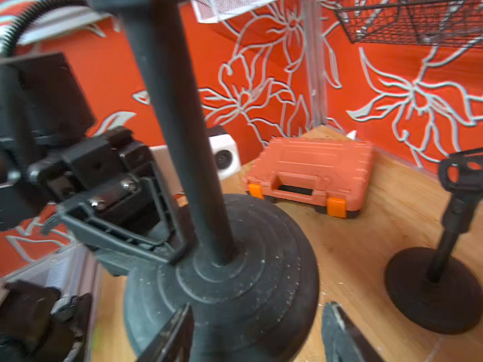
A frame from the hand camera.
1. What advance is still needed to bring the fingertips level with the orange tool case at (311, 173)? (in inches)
15.5 in
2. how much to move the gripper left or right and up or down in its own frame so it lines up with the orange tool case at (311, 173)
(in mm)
109 mm right, 114 mm down
